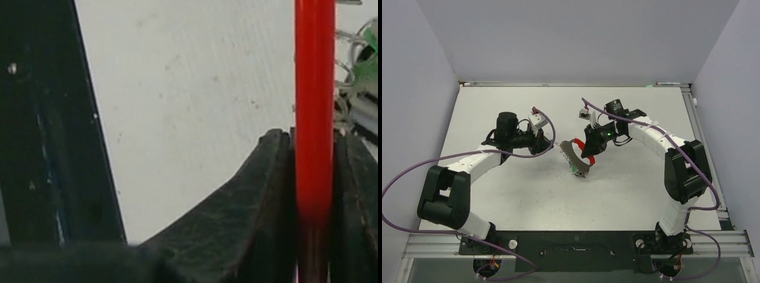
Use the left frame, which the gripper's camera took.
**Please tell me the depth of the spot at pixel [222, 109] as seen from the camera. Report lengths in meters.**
0.320 m.

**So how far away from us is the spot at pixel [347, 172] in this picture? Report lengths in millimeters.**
109 mm.

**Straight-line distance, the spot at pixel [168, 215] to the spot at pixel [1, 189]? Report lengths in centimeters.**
18.6 cm.

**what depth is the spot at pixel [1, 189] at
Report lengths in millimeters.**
493 mm.

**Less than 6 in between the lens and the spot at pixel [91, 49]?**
No.

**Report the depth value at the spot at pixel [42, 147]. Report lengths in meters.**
0.447 m.

